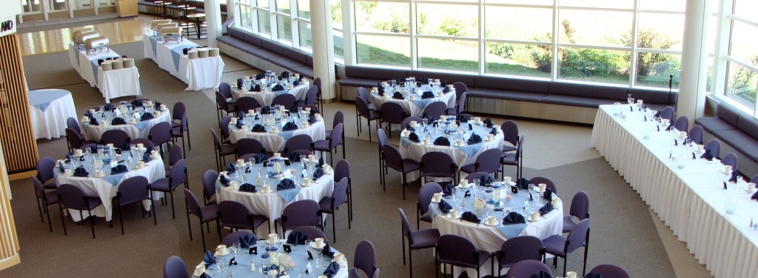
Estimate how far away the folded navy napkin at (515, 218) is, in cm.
790.6
